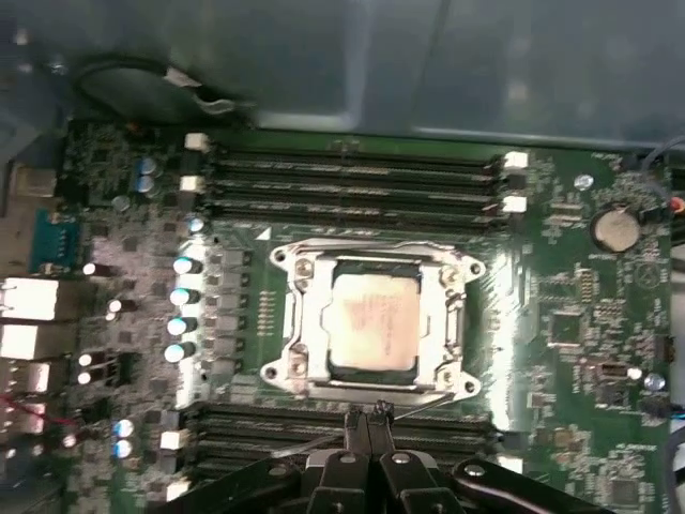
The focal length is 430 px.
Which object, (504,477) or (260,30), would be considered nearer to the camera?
(504,477)

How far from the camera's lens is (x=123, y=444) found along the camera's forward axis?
0.638ft

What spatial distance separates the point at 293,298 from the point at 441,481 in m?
0.119

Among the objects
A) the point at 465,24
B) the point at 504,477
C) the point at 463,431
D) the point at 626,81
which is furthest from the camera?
the point at 463,431

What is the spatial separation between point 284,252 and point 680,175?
21.1cm

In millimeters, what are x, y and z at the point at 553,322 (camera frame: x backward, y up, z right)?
(-205, -29, 103)

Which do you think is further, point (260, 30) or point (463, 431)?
point (463, 431)

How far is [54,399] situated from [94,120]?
0.458 feet

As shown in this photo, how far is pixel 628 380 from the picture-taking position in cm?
19.6

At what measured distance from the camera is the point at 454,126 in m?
0.201

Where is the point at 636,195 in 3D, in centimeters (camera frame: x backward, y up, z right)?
(-21.0, 3.4, 14.7)

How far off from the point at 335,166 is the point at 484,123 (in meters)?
0.073

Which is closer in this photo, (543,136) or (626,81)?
(626,81)

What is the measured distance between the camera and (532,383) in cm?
20.2

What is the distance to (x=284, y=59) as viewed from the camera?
0.518 ft

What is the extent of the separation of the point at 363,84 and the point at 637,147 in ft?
0.464

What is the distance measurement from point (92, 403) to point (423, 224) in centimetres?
17.7

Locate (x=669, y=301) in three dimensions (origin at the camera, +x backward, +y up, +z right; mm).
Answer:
(-205, -19, 161)

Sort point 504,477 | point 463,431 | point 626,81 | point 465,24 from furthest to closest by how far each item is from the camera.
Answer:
1. point 463,431
2. point 626,81
3. point 465,24
4. point 504,477

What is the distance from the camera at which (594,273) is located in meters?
0.206

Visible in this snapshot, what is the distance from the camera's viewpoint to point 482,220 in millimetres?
206

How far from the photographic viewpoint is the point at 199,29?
14.2 cm

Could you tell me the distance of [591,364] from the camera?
203mm
